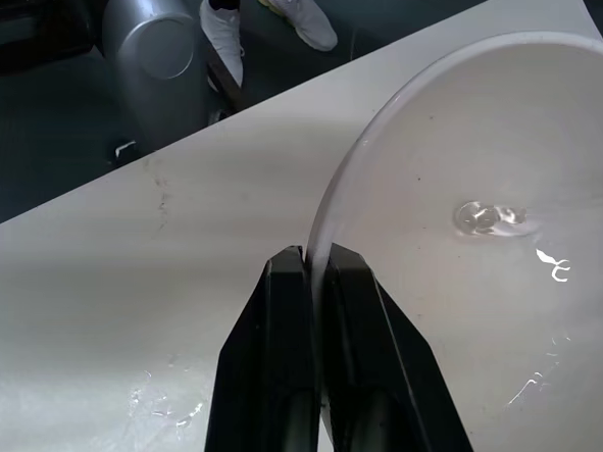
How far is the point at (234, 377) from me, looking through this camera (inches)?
2.4 inches

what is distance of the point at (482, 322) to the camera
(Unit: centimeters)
14.0 centimeters

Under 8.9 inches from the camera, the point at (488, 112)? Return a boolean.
true

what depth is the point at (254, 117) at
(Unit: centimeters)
28.1 centimeters

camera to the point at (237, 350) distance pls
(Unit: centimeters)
6.5 centimeters

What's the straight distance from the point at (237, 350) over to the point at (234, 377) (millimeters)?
4 millimeters

